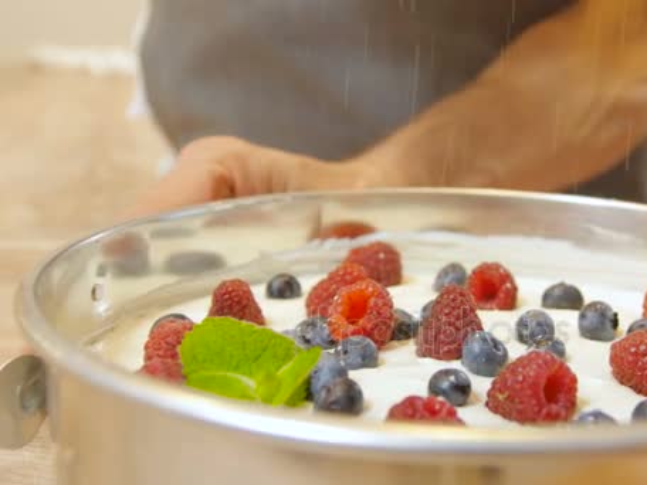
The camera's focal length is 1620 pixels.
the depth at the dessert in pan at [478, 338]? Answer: Maybe 43.4 centimetres.
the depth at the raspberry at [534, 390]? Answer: Maybe 39.4 centimetres.
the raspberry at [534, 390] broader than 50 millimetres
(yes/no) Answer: No
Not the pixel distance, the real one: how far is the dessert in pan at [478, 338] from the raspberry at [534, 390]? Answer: I'd say 4.4 centimetres.
